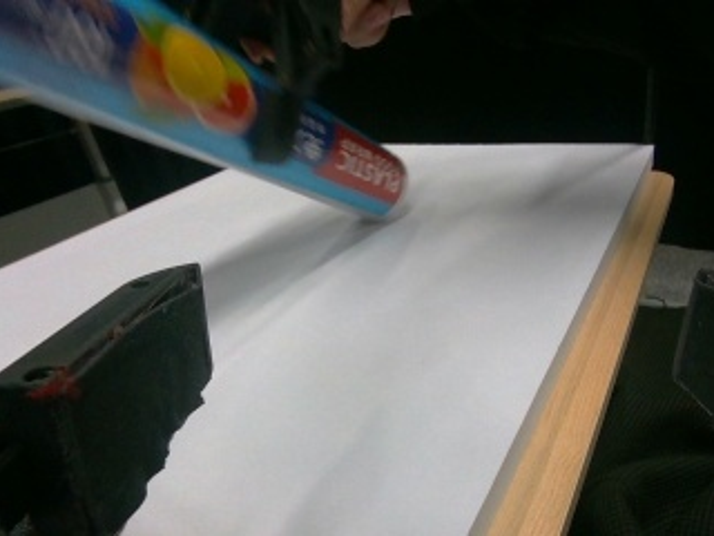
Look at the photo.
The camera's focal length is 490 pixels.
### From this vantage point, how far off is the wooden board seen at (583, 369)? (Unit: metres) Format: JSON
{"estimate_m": 0.236}

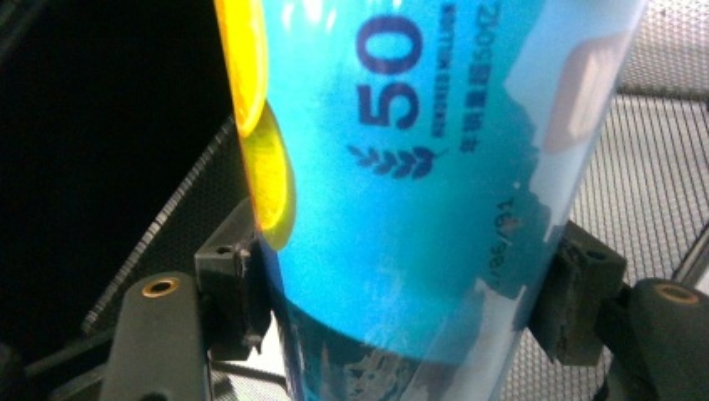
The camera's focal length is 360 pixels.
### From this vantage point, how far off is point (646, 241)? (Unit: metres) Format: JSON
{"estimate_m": 0.180}

